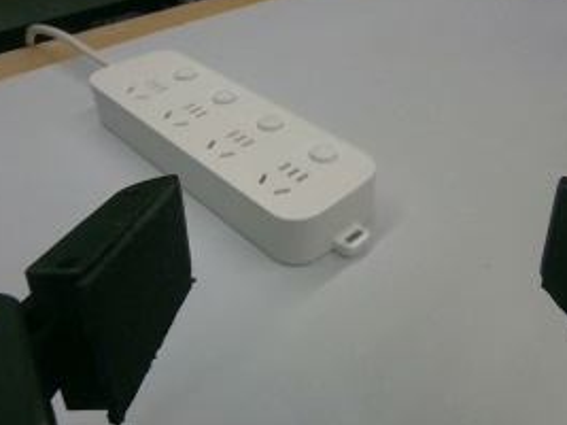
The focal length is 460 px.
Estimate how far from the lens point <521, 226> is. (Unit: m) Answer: ~0.242 m.
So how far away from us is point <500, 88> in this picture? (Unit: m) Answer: ~0.359 m.
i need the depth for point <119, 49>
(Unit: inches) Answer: ~16.7 in.
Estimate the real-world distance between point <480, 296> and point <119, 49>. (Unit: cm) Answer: ~36.7 cm.
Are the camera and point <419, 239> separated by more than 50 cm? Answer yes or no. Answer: No.
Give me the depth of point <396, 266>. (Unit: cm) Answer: ~22.7 cm.
